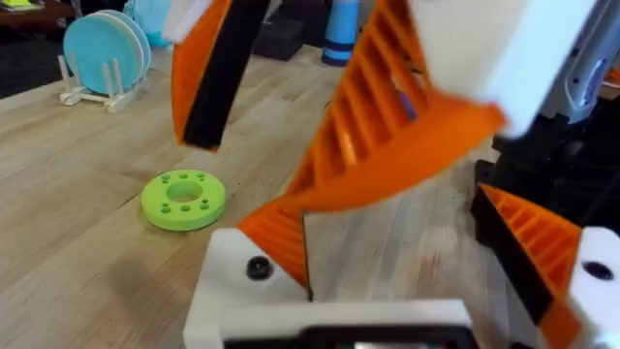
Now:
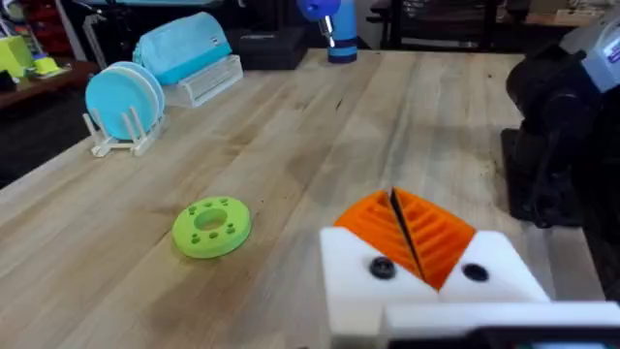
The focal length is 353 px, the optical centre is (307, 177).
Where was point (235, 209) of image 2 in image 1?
[212, 186]
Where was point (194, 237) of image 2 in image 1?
[164, 207]
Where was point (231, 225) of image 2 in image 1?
[205, 201]
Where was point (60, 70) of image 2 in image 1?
[31, 6]
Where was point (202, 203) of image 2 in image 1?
[178, 173]
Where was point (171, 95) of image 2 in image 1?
[157, 58]
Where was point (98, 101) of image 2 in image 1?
[77, 45]
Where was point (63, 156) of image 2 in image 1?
[25, 96]
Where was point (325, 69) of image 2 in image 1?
[317, 67]
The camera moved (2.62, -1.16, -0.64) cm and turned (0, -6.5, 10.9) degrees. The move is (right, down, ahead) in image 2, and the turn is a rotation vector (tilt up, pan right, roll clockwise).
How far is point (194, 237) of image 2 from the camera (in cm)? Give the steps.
Match in image 1: (164, 207)
Lens distortion: small
Without the rotation = (164, 207) rotated by (0, 6.5, -10.9) degrees = (216, 228)
Shift in x = 216 - 194 = 22 px
Pixels from centre = 216 - 307 = -91 px
Depth = (focal length · move right - pixels from centre · move ahead) / shift = (353 · 2.62 - (-91) · (-0.64)) / 22 = (924.86 - 58.24) / 22 = 866.62 / 22 = 39.4 cm
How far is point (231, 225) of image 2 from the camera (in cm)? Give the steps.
Match in image 1: (205, 201)
Lens distortion: small
Without the rotation = (205, 201) rotated by (0, 6.5, -10.9) degrees = (253, 215)
Shift in x = 253 - 231 = 22 px
Pixels from centre = 253 - 307 = -54 px
Depth = (focal length · move right - pixels from centre · move ahead) / shift = (353 · 2.62 - (-54) · (-0.64)) / 22 = (924.86 - 34.56) / 22 = 890.3 / 22 = 40.5 cm
